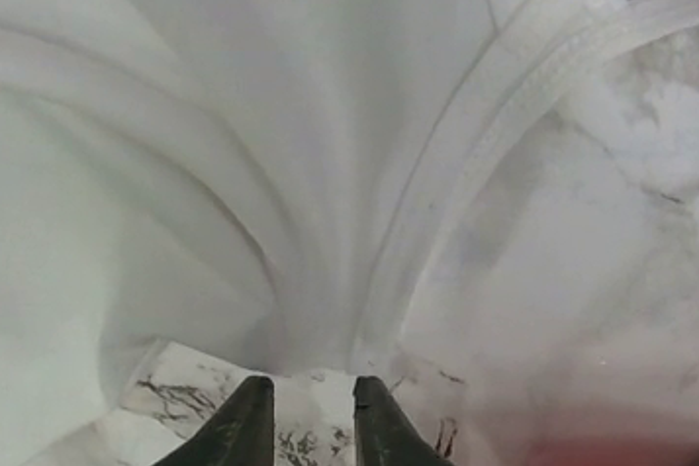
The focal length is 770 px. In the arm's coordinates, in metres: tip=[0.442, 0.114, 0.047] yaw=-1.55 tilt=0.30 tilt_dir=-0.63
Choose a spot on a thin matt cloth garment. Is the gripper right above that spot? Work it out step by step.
Thin matt cloth garment: pixel (85, 91)
Going straight down, the gripper lands at: (293, 310)
Error right in the image ~ -0.034 m
Error up in the image ~ 0.054 m
Image right, in the arm's axes = (cos(yaw), sin(yaw)) = (cos(-1.55), sin(-1.55)) = (0.021, -1.000)
Image up, in the arm's axes = (-sin(yaw), cos(yaw)) = (1.000, 0.021)
Move = error right * image right + error up * image up = -0.034 * (0.021, -1.000) + 0.054 * (1.000, 0.021) = (0.053, 0.035) m
Target = tip + move = (0.442, 0.114) + (0.053, 0.035) = (0.495, 0.149) m
Length of the move = sqrt(0.053**2 + 0.035**2) = 0.064 m
Lined up (within 0.02 m)? 0.064 >= 0.02, so no
